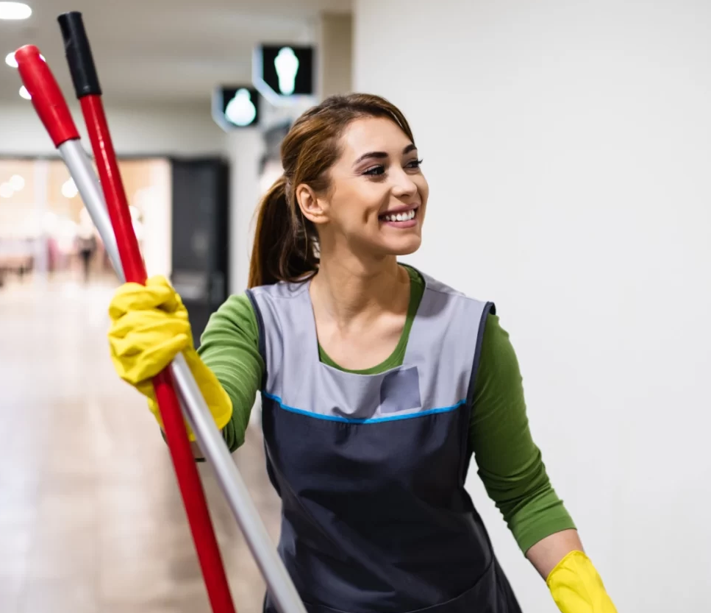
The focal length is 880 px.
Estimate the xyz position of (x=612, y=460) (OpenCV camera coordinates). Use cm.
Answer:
(57, 34, 196)

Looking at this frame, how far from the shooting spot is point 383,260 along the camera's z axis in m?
1.38

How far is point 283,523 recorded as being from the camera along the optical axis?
1457mm

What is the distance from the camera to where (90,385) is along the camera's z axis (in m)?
7.36

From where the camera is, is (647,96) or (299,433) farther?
(647,96)

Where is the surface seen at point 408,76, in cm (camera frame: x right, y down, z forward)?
(19, -82, 313)

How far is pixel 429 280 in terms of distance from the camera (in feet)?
4.72

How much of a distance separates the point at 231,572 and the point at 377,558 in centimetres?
236

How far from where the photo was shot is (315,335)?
4.48 ft

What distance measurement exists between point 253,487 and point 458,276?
7.47 feet

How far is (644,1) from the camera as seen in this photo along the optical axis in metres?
1.76

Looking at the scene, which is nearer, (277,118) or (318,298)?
(318,298)

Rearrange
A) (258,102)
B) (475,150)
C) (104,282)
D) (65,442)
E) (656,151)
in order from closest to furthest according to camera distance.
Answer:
(656,151), (475,150), (65,442), (258,102), (104,282)

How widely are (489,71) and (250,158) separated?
5.35m

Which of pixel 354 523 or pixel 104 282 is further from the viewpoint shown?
pixel 104 282

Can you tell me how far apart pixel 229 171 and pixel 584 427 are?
295 inches

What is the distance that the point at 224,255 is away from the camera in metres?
8.83

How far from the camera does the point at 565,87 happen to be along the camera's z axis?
208 centimetres

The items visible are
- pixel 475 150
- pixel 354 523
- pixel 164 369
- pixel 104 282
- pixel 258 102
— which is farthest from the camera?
pixel 104 282

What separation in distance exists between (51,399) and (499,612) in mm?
5875

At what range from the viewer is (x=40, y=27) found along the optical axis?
522 cm

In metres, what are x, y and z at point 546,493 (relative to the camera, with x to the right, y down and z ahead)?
(0.30, 0.29, 1.37)

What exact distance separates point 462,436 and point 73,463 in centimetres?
408
